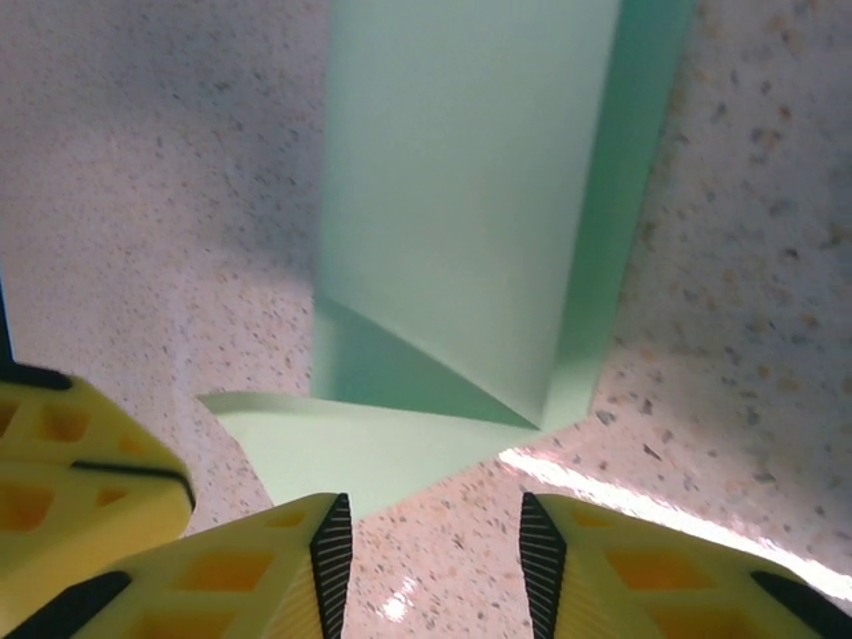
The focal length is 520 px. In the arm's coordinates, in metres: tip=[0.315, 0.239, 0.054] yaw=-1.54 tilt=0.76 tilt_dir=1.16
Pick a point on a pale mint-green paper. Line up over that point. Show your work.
Pale mint-green paper: pixel (493, 125)
Spot straight below the gripper: (556, 442)
Gap right in the image ≈ -0.018 m
Gap up in the image ≈ 0.077 m
Image right, in the arm's axes = (cos(yaw), sin(yaw)) = (cos(-1.54), sin(-1.54)) = (0.031, -1.000)
Image up, in the arm's axes = (-sin(yaw), cos(yaw)) = (1.000, 0.031)
Move = gap right × image right + gap up × image up = -0.018 × (0.031, -1.000) + 0.077 × (1.000, 0.031) = (0.076, 0.020) m
New position = tip + move = (0.315, 0.239) + (0.076, 0.020) = (0.391, 0.259) m
Length of the move = √(0.076² + 0.020²) = 0.079 m
Lined up already (within 0.02 m)? 0.079 ≥ 0.02, so no
